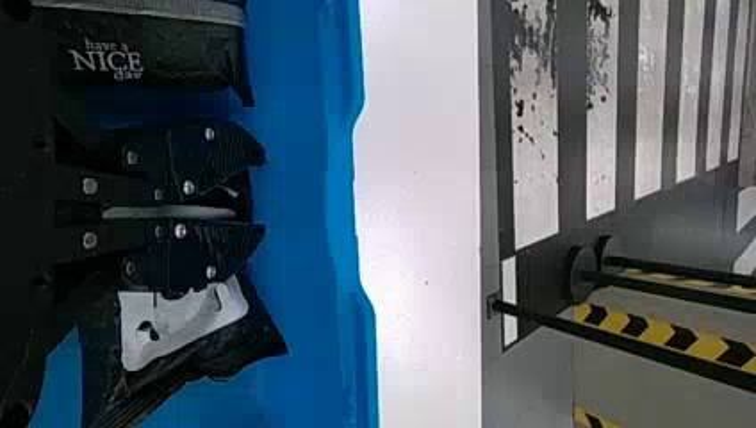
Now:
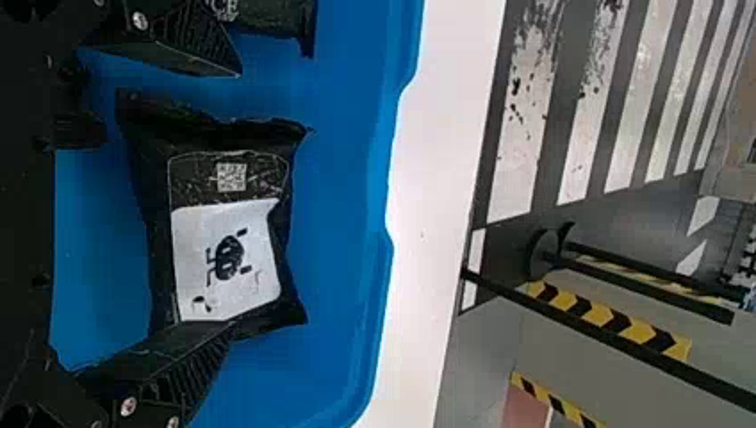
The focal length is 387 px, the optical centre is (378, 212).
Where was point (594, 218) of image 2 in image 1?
[630, 227]
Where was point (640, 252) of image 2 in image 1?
[688, 256]
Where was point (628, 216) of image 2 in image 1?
[666, 220]
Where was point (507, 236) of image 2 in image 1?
[539, 260]
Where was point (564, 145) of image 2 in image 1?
[581, 158]
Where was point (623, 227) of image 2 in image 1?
[663, 232]
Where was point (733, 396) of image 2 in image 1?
out of view
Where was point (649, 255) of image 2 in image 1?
[699, 258]
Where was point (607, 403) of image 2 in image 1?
out of view
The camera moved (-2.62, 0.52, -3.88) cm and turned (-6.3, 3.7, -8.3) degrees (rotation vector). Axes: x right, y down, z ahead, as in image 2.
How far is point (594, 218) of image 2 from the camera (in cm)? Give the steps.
In image 1: (630, 227)
Lens distortion: small
Without the rotation = (630, 227) rotated by (6.3, -3.7, 8.3) degrees = (594, 218)
Disparity in x = 594 - 594 = 0 px, too small to triangulate
Estimated depth: about 279.5 cm
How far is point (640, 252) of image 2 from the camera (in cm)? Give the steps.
In image 1: (688, 256)
Lens distortion: small
Without the rotation = (688, 256) rotated by (6.3, -3.7, 8.3) degrees = (640, 252)
Disparity in x = 640 - 640 = 0 px, too small to triangulate
Estimated depth: about 390.9 cm
